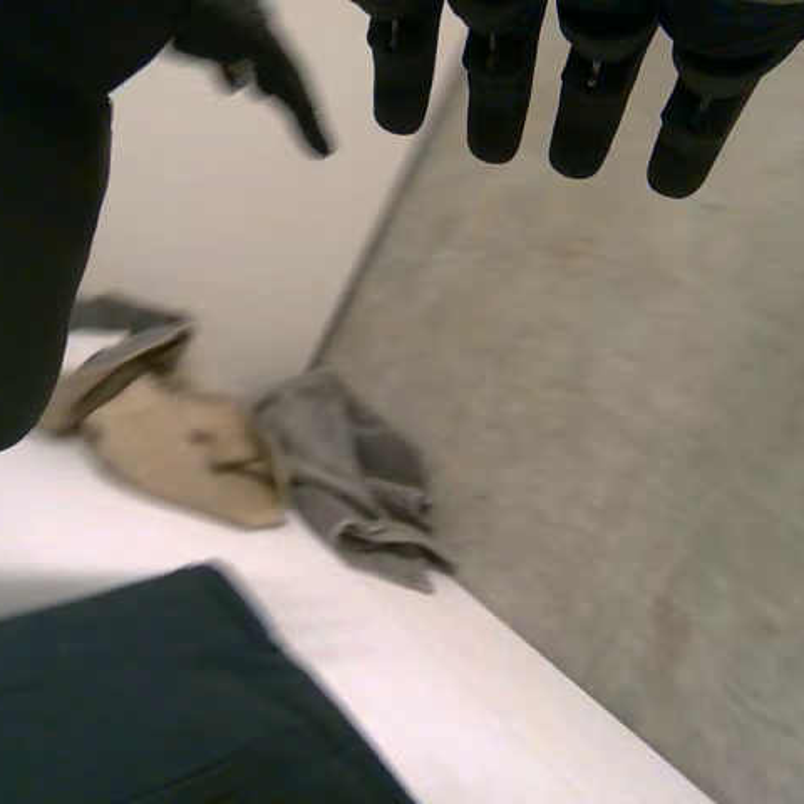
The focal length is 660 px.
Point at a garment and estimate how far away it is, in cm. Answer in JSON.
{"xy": [357, 476], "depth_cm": 80.0}
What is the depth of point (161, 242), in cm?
79.4
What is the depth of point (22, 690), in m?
0.310
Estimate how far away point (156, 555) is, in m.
0.498
